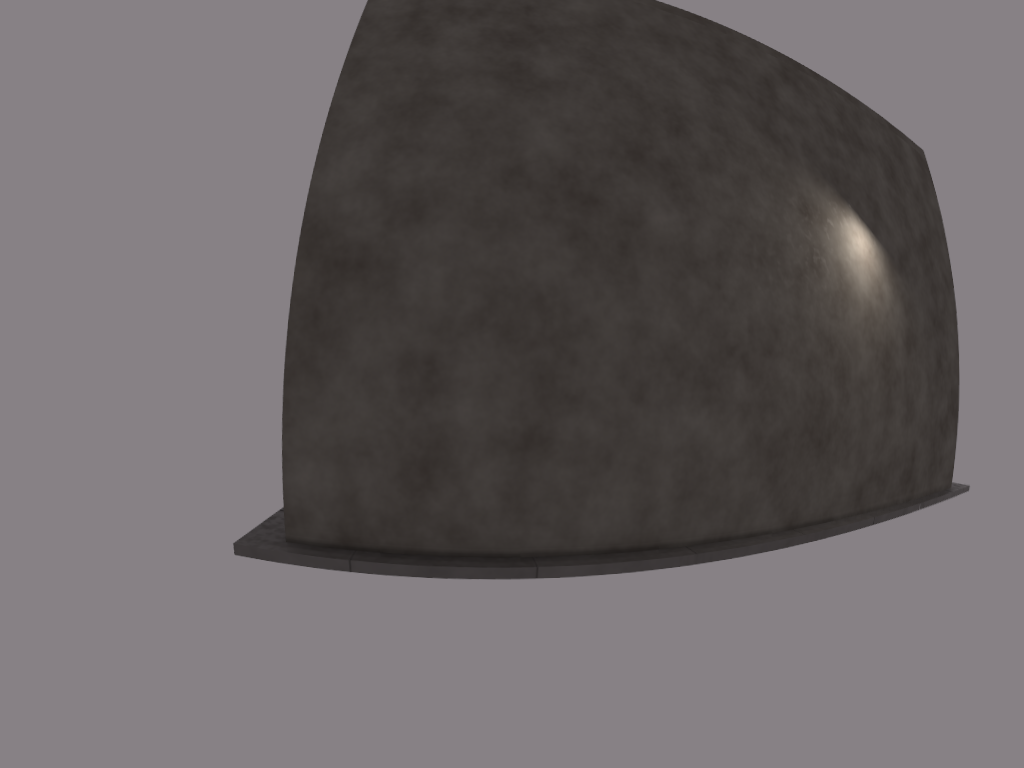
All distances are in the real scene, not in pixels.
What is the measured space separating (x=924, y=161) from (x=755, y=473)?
3.661 m

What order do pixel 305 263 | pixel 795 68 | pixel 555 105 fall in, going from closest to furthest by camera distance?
pixel 305 263 < pixel 555 105 < pixel 795 68

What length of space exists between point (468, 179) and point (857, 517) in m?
2.763

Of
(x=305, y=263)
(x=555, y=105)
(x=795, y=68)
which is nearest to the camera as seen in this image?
(x=305, y=263)

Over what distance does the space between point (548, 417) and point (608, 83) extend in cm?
162.8

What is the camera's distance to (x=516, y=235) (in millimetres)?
1573

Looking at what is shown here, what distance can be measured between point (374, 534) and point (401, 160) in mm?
1498

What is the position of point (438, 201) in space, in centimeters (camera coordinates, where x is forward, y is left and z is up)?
(153.2, 29.0, 72.0)

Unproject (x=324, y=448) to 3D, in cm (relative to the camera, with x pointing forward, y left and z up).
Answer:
(146.5, 70.9, -24.4)

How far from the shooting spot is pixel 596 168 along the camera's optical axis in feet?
5.328

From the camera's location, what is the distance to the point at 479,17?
5.115 ft

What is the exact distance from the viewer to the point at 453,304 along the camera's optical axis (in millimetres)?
1538

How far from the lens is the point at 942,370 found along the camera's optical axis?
6.658ft

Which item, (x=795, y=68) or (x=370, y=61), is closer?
(x=370, y=61)

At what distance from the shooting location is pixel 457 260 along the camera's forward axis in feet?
5.055

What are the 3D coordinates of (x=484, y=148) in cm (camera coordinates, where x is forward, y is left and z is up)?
(155.8, 11.5, 98.2)

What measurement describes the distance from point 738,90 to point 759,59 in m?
0.507

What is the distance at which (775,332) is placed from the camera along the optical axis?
1743mm

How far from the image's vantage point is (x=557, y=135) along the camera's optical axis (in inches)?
63.08

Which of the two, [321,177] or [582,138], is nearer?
[321,177]

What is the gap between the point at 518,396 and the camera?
1.568 meters

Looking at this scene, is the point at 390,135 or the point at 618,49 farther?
the point at 618,49

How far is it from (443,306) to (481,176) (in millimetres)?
568
